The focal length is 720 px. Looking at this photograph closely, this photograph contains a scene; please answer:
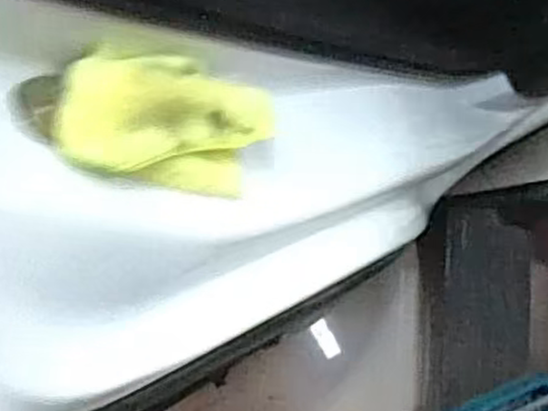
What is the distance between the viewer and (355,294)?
1.254 meters

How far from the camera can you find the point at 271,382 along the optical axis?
1.226m

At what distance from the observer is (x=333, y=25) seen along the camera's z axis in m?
0.773

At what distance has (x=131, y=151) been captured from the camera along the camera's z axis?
37.5cm

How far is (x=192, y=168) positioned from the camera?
0.422 meters

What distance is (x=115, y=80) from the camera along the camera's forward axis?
0.358 meters

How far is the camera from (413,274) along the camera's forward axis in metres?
1.277

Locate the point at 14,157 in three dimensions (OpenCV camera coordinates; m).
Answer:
(-0.135, -0.024, 0.374)

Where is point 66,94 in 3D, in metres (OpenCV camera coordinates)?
(-0.102, -0.054, 0.358)

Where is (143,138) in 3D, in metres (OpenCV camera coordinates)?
(-0.068, -0.035, 0.380)

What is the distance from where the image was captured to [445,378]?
1067mm

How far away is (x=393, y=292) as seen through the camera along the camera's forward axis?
1262 mm
